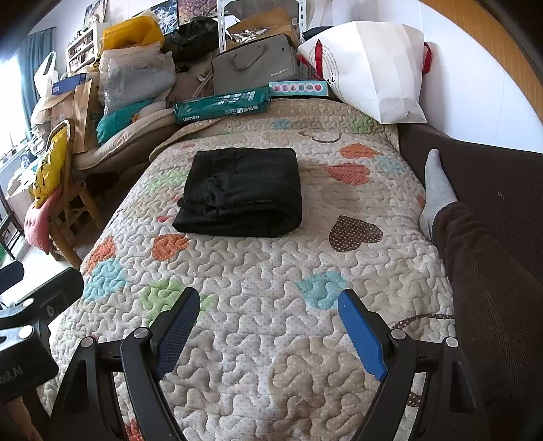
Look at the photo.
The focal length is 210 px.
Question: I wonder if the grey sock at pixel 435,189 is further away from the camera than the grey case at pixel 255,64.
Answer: No.

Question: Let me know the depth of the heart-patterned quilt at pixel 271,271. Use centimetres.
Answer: 24.8 cm.

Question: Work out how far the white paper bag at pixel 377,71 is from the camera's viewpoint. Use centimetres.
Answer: 36.6 cm.

